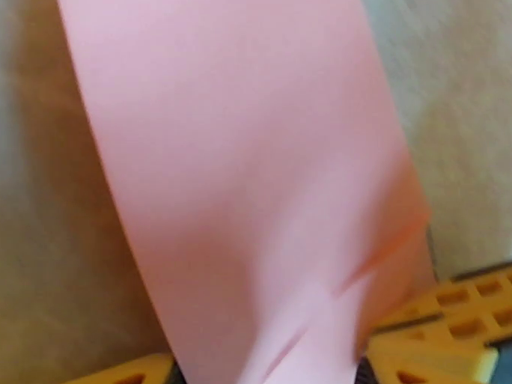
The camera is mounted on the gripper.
Prompt: Looking at the image, how far left or right of the fingertips is the paper @ (256, 159)?
Response: 0.7 centimeters to the right.

Prompt: In the image, to point at the paper @ (256, 159), up or down for the end effector?
Response: Up.

Prompt: How far does the TCP still need to travel forward to reach the level of the paper @ (256, 159)?
Response: 3.5 centimeters.

